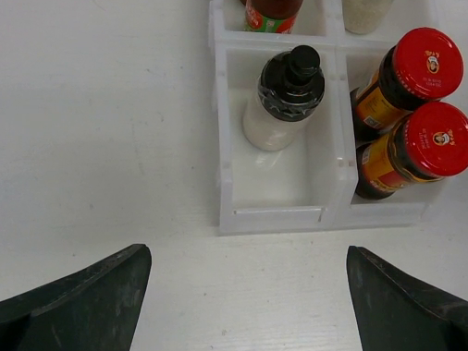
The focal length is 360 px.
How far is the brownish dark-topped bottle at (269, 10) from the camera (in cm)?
34.6
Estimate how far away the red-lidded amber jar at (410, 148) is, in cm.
32.1
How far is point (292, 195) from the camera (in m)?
0.416
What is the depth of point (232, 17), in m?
0.431
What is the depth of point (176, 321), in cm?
37.7
